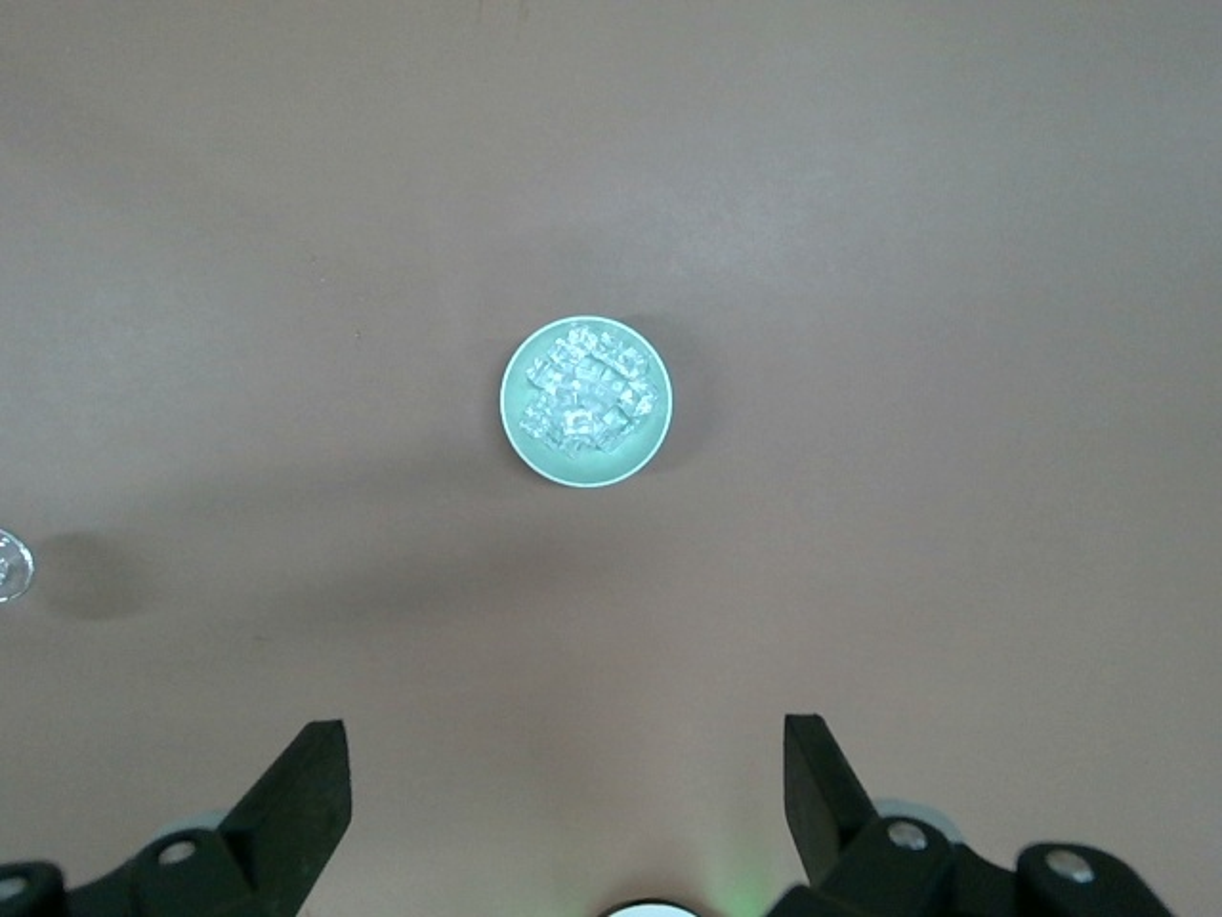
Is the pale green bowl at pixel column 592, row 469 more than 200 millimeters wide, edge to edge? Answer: no
